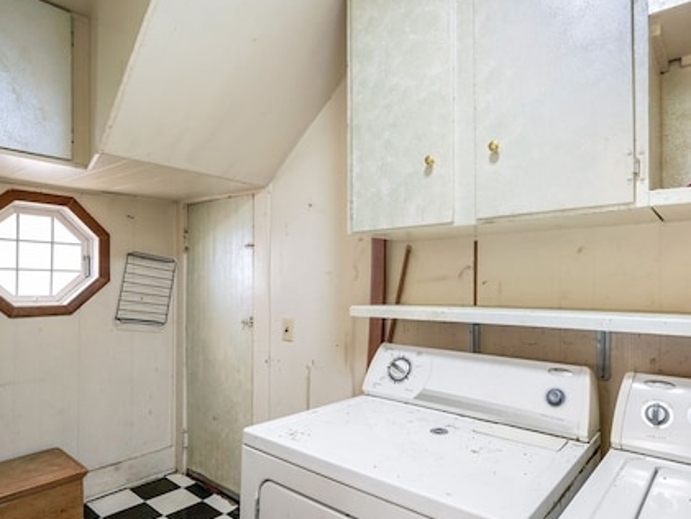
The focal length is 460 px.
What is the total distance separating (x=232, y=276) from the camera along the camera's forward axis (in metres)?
2.84

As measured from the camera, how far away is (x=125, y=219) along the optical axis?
9.80ft

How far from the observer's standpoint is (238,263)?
2.79 m

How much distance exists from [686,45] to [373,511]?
4.90ft

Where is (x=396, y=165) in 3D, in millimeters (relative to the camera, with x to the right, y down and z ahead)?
(179, -317, 1594)

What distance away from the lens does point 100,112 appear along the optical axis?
2049 mm

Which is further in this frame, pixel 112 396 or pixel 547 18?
pixel 112 396

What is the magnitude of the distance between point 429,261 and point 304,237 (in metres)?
0.76

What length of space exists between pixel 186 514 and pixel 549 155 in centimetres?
261

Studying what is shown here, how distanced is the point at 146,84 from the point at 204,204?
1.24m

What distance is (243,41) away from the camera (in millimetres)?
1901

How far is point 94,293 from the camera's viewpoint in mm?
2838

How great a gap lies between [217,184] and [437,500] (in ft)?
7.01

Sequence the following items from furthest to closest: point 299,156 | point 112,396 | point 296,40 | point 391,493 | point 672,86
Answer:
point 112,396
point 299,156
point 296,40
point 672,86
point 391,493

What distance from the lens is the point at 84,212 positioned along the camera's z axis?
2.83 metres

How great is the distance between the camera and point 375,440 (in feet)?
4.04

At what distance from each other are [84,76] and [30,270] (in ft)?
3.70

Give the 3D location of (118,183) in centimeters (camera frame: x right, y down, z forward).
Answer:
(-121, -40, 262)

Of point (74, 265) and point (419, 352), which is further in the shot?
point (74, 265)

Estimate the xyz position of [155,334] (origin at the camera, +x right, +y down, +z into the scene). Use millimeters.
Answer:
(-1236, 499, 3114)

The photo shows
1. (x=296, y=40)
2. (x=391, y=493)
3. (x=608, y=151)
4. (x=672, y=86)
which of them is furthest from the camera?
(x=296, y=40)

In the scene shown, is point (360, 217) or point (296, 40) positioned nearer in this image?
point (360, 217)

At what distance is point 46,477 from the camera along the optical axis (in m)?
2.26
